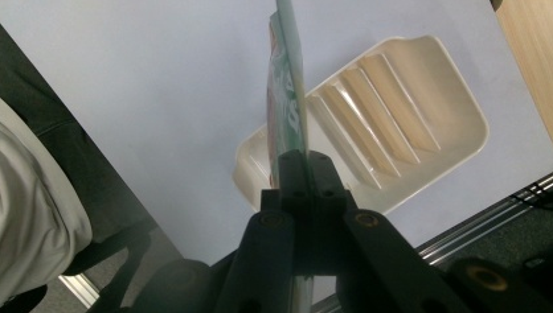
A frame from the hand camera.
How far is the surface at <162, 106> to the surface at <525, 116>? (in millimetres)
Roughly 463 mm.
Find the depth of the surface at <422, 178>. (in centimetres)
Roughly 29.7 cm.
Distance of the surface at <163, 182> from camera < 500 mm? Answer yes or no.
Yes.
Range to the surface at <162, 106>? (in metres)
Roughly 0.359 m.
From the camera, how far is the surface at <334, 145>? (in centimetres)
Roughly 36.6 cm.
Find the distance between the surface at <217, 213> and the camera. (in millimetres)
Roughly 391 mm.
